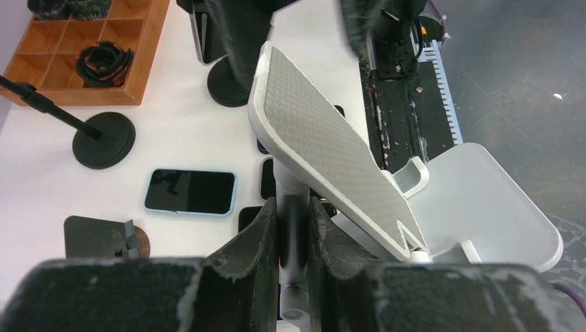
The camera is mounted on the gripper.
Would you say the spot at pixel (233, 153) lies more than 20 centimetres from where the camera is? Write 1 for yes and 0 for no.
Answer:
1
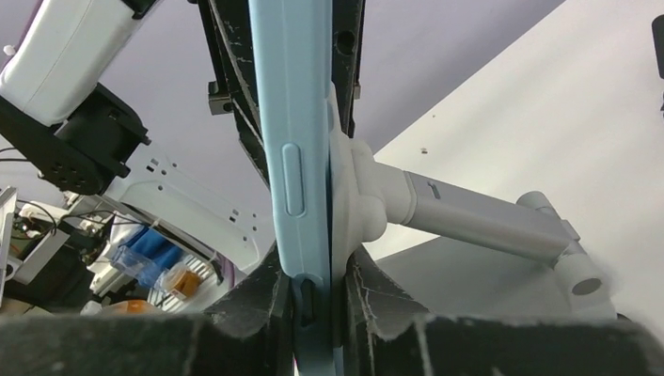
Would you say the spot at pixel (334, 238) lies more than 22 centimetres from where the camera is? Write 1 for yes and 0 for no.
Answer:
0
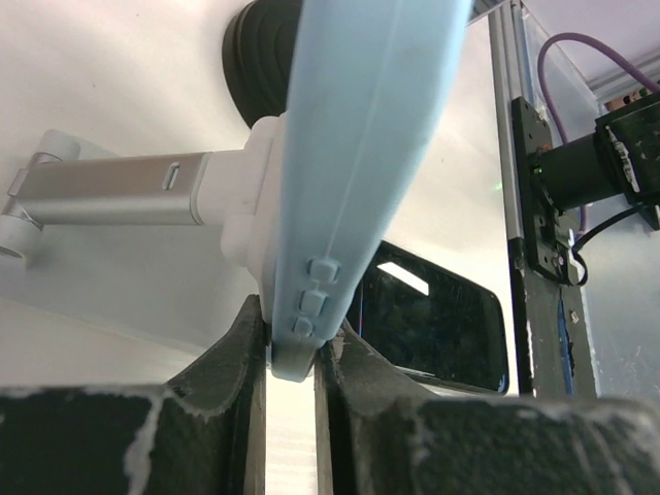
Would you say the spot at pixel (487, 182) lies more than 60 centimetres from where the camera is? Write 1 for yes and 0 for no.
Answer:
0
